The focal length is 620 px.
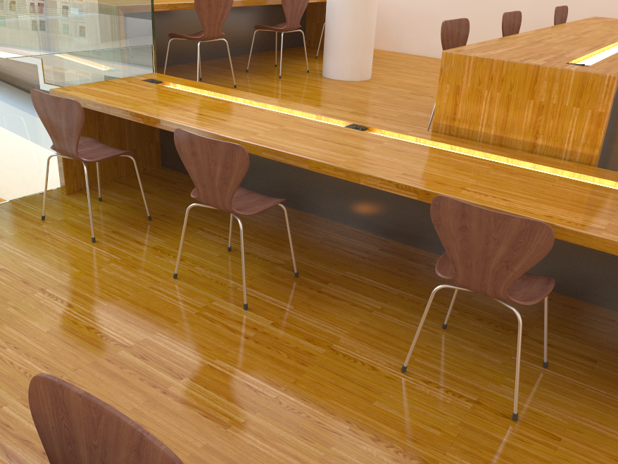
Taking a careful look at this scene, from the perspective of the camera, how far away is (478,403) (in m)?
2.12

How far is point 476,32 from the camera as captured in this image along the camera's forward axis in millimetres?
6349

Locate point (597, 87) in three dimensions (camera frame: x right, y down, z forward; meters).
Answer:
(1.18, -0.59, 2.53)

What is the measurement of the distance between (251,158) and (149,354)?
1.66 m

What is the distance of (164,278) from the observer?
2.79m

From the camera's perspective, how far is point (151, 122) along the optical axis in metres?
2.99

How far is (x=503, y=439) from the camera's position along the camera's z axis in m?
1.97

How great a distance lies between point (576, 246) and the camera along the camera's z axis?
2.73m

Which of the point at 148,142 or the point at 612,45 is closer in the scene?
the point at 612,45

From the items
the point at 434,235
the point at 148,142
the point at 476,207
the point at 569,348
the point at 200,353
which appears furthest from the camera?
the point at 148,142

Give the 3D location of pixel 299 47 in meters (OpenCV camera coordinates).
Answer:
(-0.10, -2.03, 6.84)

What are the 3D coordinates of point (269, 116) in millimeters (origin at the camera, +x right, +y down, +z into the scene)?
(-194, -573, 3093)

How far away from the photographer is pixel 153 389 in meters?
2.11

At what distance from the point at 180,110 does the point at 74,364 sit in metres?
1.41

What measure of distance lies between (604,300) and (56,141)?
2.65 meters

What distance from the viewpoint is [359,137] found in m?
2.83

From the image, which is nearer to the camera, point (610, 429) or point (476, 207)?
point (476, 207)

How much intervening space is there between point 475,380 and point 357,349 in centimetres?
44

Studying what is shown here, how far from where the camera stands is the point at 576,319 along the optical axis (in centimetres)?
265

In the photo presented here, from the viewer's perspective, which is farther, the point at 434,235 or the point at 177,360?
the point at 434,235

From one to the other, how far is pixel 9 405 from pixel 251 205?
1.16m

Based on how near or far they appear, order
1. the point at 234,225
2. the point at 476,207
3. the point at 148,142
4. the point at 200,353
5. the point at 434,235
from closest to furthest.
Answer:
the point at 476,207 < the point at 200,353 < the point at 434,235 < the point at 234,225 < the point at 148,142

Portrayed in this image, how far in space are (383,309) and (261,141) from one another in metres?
0.89
